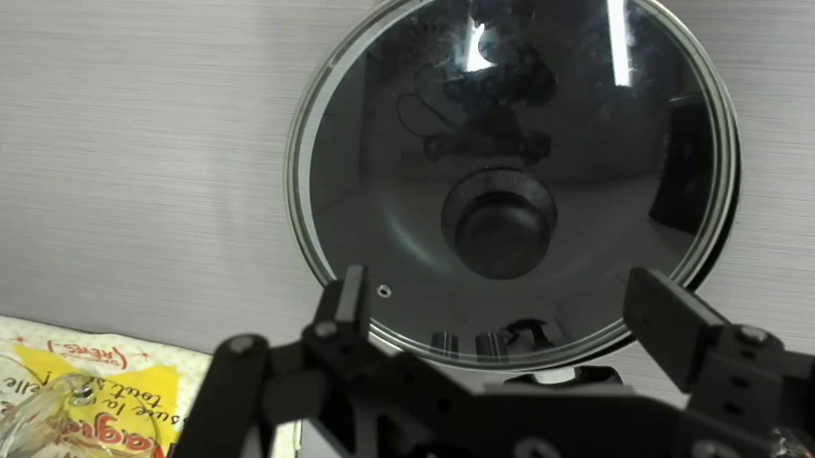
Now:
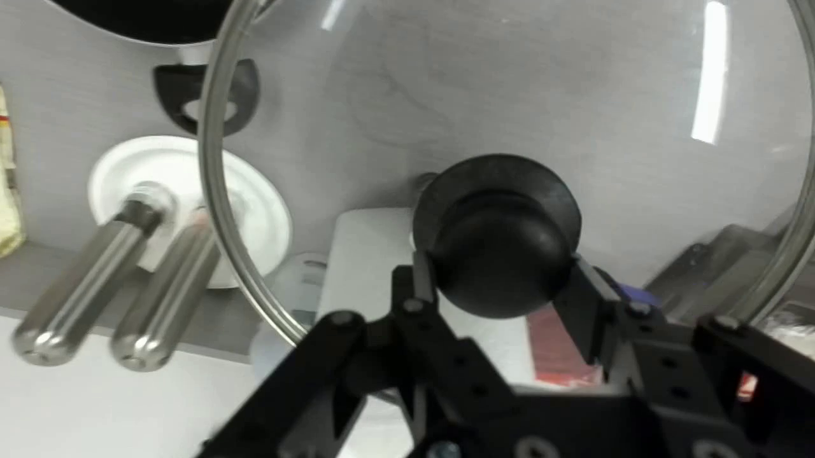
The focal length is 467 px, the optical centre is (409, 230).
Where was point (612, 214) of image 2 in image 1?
out of view
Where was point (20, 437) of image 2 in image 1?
out of view
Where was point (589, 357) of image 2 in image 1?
on the gripper
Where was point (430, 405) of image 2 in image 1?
on the gripper
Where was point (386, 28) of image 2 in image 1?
[703, 285]
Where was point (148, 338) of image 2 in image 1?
out of view
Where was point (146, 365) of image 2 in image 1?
out of view
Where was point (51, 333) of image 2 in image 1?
out of view
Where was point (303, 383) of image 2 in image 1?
on the gripper
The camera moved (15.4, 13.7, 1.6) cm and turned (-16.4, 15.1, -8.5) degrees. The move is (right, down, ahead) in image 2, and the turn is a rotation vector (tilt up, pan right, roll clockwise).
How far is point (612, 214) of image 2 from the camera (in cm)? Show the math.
Match in image 1: out of view, so can't triangulate
Depth: about 54.8 cm
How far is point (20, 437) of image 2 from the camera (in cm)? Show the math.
Match in image 1: out of view, so can't triangulate
Depth: about 70.9 cm
